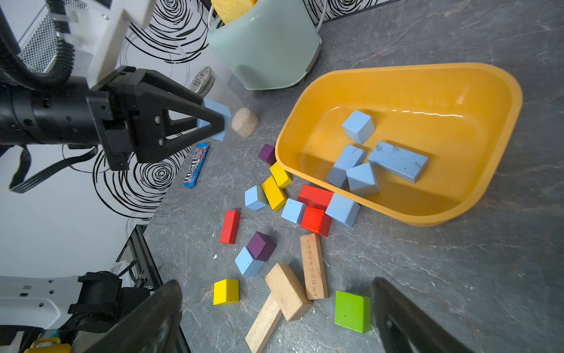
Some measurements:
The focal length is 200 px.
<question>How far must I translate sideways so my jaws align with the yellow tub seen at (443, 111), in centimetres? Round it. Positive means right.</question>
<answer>21</answer>
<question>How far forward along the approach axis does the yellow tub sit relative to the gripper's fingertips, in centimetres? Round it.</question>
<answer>19</answer>
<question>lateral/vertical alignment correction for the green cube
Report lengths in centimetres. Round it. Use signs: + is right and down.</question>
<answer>[8, 12]</answer>
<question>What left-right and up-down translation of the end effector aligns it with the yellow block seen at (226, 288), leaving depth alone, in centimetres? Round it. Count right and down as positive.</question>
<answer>[-8, 20]</answer>
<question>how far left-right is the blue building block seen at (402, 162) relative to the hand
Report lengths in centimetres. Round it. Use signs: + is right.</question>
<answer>15</answer>
